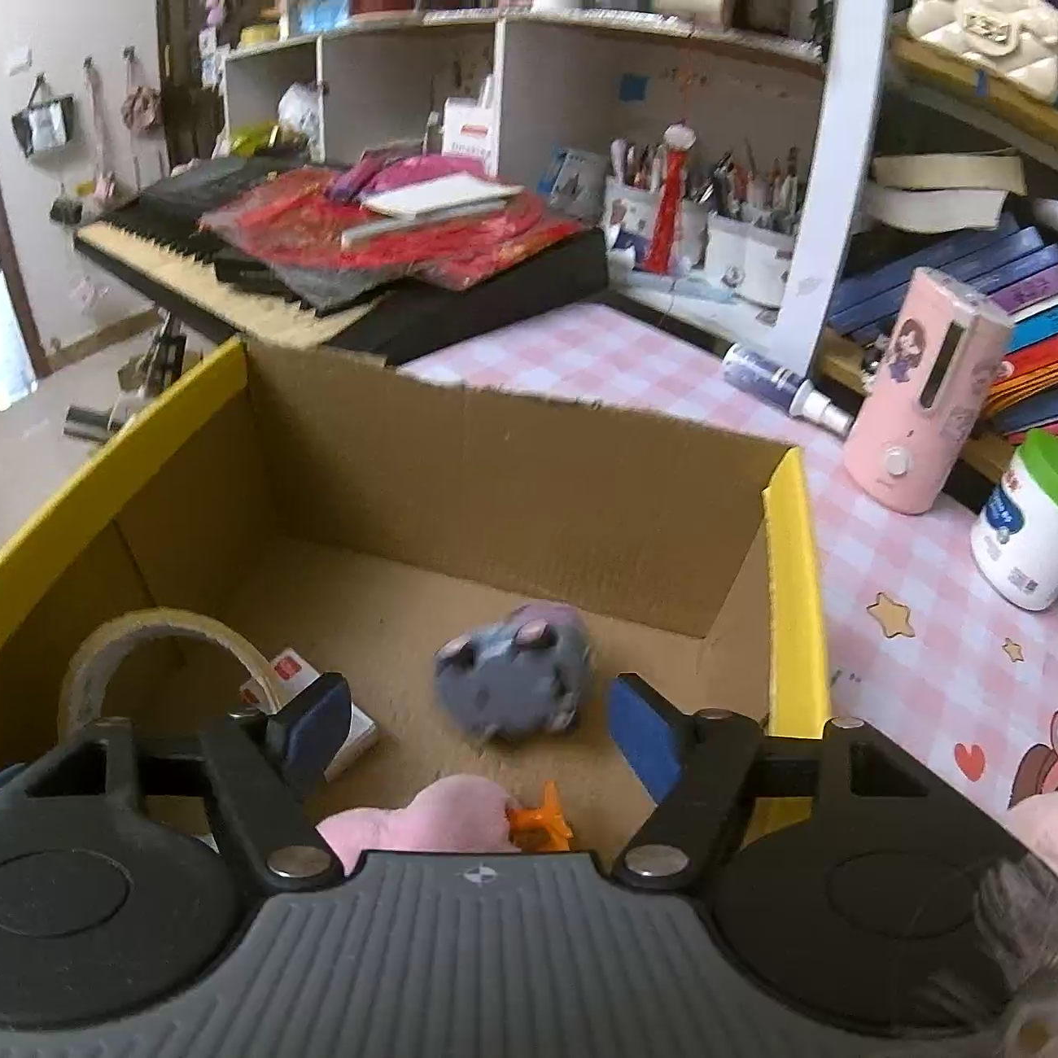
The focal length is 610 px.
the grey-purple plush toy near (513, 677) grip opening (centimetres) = 6
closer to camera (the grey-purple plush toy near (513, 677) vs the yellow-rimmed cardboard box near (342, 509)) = grey-purple plush toy
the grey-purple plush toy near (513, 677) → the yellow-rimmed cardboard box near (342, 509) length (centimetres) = 13
